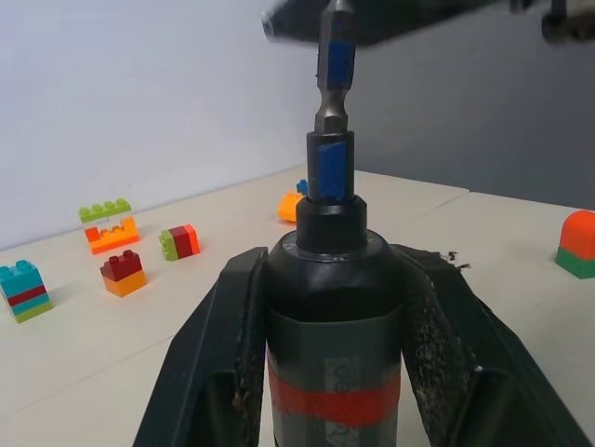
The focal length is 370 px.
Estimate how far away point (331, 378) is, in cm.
7.9
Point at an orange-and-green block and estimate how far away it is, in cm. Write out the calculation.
Pixel: (575, 258)
Opposite edges: (575, 212), (575, 275)
Apparent size = 275 - 212 = 63 px
True size ≈ 5.6 cm
Distance = focal length × true size / apparent size = 370 × 5.6 / 63 = 32.9 cm
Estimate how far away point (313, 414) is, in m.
0.083
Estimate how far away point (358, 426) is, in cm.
8.3
